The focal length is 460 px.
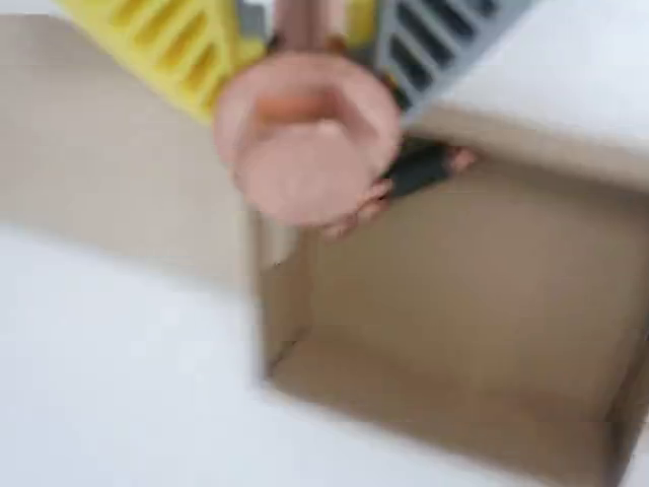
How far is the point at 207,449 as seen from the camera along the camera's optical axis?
0.365 m

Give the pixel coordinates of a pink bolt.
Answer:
(307, 137)

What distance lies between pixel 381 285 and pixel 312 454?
15.7 cm

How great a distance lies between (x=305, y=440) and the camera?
388 millimetres

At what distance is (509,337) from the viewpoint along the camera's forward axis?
1.086 feet

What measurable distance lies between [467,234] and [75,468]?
32.6 centimetres

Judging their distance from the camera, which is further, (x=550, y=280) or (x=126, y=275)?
(x=126, y=275)

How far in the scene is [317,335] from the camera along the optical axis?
0.376 metres

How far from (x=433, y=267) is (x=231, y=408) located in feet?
0.675

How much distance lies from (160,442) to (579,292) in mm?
323

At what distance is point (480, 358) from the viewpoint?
1.127ft

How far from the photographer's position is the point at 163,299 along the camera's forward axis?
431mm

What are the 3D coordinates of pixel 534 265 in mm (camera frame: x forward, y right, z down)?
(308, 147, 18)

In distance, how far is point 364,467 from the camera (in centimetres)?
38.8

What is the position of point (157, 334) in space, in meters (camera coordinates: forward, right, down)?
(0.409, -0.138, 0.085)

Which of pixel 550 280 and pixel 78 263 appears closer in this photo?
pixel 550 280

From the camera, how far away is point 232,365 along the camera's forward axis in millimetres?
411

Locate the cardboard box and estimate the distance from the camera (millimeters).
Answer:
[456, 304], 334 millimeters
